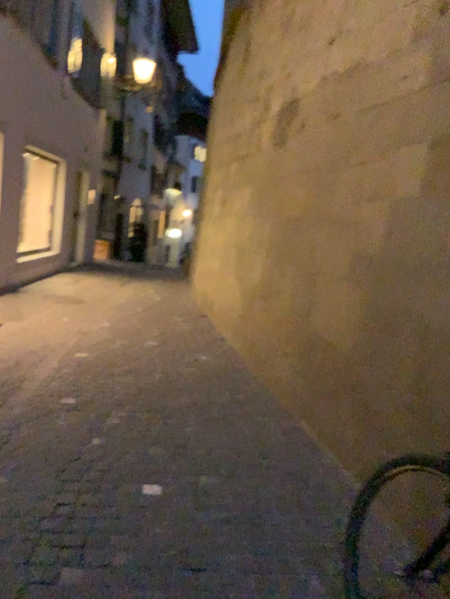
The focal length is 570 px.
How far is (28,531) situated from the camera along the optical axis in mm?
2373

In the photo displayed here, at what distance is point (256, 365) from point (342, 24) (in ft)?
8.62

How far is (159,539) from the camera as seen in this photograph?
2382mm

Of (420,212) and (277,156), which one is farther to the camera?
(277,156)

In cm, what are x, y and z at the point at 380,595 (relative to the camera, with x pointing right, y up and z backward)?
(56, -107, -210)

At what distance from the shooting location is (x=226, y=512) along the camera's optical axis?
264 centimetres

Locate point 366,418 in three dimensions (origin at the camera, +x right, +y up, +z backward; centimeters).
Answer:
(71, -60, -290)

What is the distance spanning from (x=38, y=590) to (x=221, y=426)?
178cm

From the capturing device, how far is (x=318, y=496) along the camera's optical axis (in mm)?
2860

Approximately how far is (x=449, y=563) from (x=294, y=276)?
264 centimetres

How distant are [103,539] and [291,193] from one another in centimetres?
288

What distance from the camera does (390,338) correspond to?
2757 millimetres

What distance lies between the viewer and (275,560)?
2.30 metres

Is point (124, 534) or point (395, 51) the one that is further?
point (395, 51)

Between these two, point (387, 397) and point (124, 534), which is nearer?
point (124, 534)

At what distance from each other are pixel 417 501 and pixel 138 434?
2.03 m

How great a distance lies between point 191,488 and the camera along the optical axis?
284 centimetres

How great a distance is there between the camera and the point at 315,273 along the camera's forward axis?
373cm

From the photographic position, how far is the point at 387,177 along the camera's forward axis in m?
2.97

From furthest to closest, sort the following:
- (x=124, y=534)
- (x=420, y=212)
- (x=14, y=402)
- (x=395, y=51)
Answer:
1. (x=14, y=402)
2. (x=395, y=51)
3. (x=420, y=212)
4. (x=124, y=534)

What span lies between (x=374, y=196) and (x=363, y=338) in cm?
77

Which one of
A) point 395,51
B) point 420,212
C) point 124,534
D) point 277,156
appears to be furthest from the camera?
point 277,156

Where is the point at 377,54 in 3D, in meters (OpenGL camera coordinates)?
(0.88, 1.41, -3.27)
